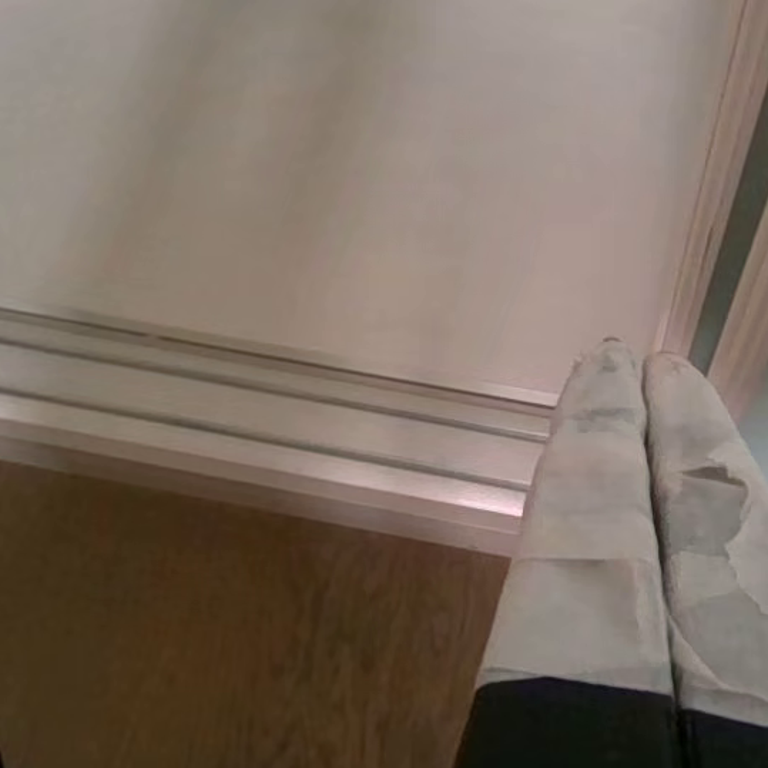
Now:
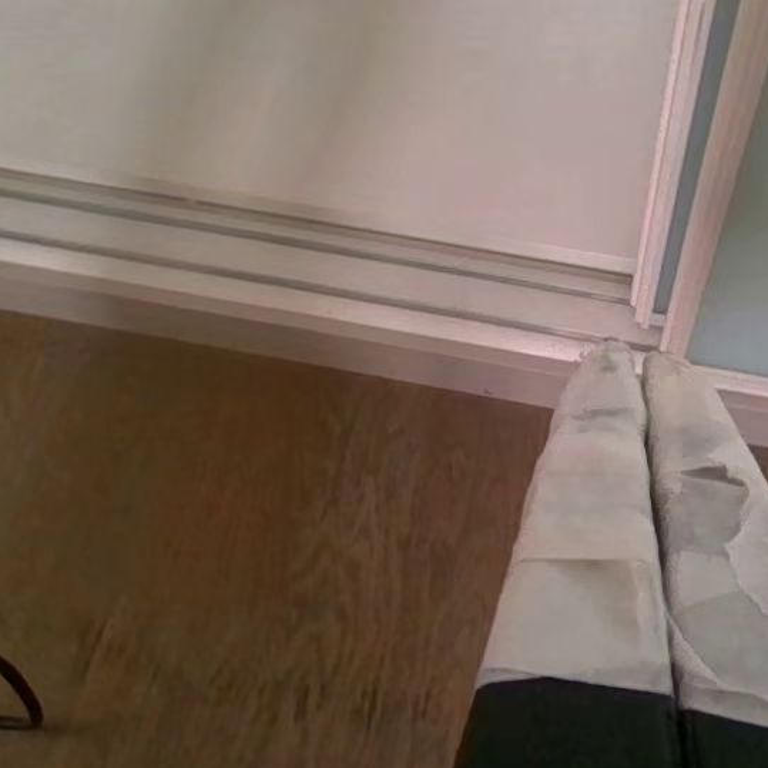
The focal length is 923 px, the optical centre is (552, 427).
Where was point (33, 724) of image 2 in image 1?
out of view
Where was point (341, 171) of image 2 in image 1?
[313, 302]
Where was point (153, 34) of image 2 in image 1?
[110, 144]
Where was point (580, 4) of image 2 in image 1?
[574, 106]
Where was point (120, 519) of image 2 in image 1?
[71, 696]
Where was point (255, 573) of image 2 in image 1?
[218, 760]
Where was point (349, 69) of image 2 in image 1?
[323, 182]
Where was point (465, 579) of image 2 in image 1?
[447, 765]
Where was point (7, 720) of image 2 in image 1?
out of view
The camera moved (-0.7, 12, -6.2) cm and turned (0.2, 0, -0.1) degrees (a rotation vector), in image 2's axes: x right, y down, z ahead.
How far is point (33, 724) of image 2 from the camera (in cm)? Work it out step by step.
Match in image 1: out of view, so can't triangulate
Depth by eye ≈ 63.6 cm
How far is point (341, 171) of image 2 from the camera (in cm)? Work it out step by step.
Match in image 1: (313, 302)
Lens distortion: small
With the camera's turn undone = (313, 302) rotated by (-0.2, 0, 0.1) degrees = (313, 305)
Parallax in y = 305 - 171 = 134 px
Pixels from centre = 305 - 427 = -122 px
Depth = (focal length × move down - pixels from centre × move ahead) / parallax = (923 × 12 - (-122) × (-6.2)) / 134 = (11076 - 756.4) / 134 = 10319.6 / 134 = 77.0 cm
